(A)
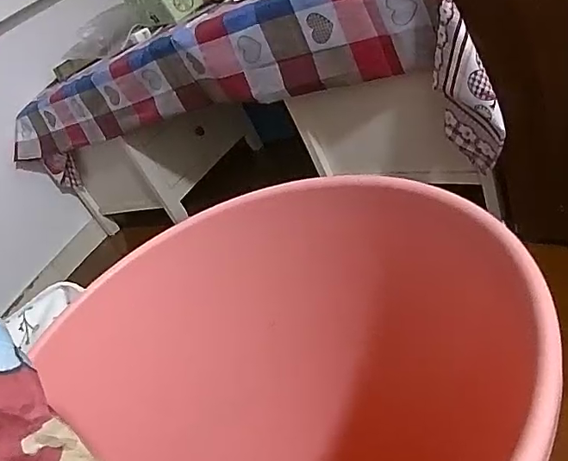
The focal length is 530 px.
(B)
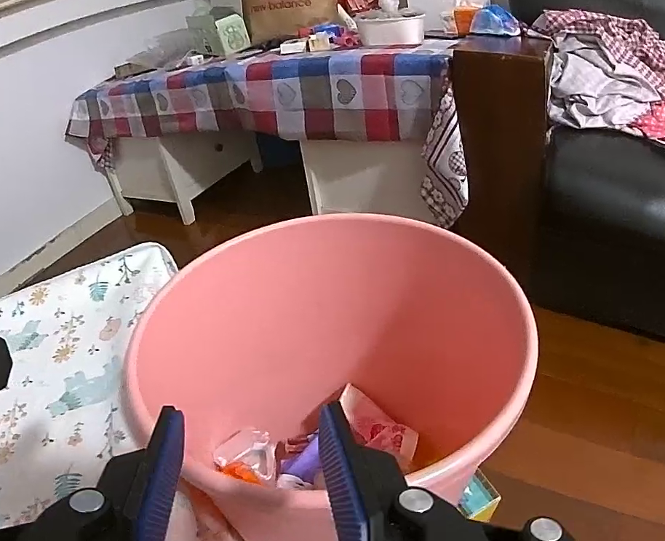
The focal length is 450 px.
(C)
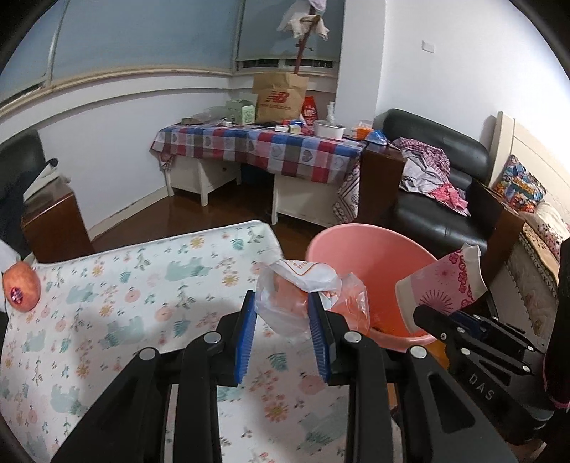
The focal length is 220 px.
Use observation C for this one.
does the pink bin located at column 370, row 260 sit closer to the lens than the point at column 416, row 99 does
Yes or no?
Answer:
Yes.
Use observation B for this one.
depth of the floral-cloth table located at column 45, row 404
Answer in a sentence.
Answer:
The distance from the camera to the floral-cloth table located at column 45, row 404 is 25.1 centimeters.
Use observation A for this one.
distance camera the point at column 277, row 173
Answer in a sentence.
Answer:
The point at column 277, row 173 has a depth from the camera of 154.6 centimeters.
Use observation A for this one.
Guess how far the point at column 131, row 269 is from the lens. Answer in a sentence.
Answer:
The distance from the camera to the point at column 131, row 269 comes out to 26.1 centimeters.
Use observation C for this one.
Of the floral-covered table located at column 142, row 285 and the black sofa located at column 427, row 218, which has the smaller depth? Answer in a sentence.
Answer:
Looking at the floral-covered table located at column 142, row 285 and the black sofa located at column 427, row 218, what sits nearer the lens is the floral-covered table.
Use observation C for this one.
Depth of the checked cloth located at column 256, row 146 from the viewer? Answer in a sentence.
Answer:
By my estimate, the checked cloth located at column 256, row 146 is 100.7 centimeters from the camera.
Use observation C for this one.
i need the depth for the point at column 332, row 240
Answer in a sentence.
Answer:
The picture puts the point at column 332, row 240 at a depth of 32.8 centimeters.
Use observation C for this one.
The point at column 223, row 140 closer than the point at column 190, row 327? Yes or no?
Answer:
No.
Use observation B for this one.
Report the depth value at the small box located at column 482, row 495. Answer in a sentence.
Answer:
The picture puts the small box located at column 482, row 495 at a depth of 36.8 centimeters.
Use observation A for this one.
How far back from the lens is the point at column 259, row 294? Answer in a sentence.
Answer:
The estimated depth of the point at column 259, row 294 from the camera is 27.9 centimeters.
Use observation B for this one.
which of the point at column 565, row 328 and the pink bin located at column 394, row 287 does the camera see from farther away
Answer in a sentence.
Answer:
Between the point at column 565, row 328 and the pink bin located at column 394, row 287, the more distant from the lens is the point at column 565, row 328.
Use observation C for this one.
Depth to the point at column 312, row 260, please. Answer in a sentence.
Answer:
The point at column 312, row 260 sits 27.0 centimeters from the camera.
